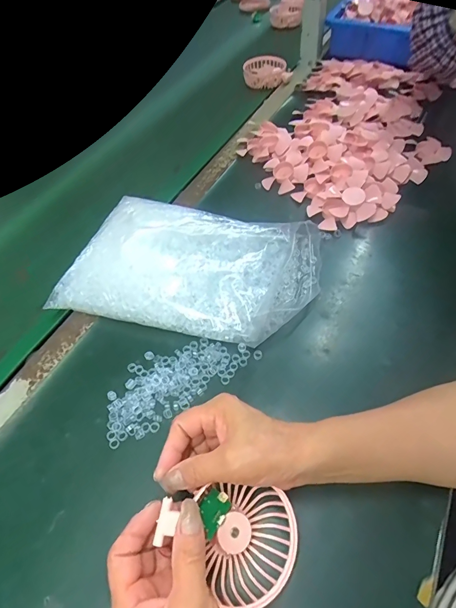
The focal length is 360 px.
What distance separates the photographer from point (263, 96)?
757mm

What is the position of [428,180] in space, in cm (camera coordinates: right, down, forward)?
(30.9, -19.0, 55.1)

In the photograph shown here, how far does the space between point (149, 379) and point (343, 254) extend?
0.293 meters

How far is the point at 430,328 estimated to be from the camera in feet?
1.342

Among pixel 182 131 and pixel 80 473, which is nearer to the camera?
pixel 80 473

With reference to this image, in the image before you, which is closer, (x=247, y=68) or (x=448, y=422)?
(x=448, y=422)

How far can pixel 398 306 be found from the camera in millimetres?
422

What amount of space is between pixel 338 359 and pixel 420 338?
0.328 ft

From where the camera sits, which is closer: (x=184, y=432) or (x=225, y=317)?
(x=184, y=432)

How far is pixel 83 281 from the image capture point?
0.413 meters

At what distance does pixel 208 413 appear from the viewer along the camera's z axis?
282 millimetres

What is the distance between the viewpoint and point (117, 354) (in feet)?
1.322

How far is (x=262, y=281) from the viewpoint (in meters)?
0.442

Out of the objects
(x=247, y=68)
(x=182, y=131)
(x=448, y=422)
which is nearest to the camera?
(x=448, y=422)

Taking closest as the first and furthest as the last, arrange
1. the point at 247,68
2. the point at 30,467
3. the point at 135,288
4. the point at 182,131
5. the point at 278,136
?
1. the point at 30,467
2. the point at 135,288
3. the point at 278,136
4. the point at 182,131
5. the point at 247,68

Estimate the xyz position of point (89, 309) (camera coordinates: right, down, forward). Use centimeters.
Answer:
(-16.1, 0.6, 41.7)

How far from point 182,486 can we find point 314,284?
0.275 m

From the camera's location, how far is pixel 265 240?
468mm

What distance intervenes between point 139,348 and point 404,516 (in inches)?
11.66

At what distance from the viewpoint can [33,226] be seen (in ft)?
1.963

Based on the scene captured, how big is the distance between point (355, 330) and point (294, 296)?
0.260ft

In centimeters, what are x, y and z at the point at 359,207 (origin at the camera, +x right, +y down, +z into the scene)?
(18.1, -13.3, 49.4)

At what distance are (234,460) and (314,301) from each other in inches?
9.33
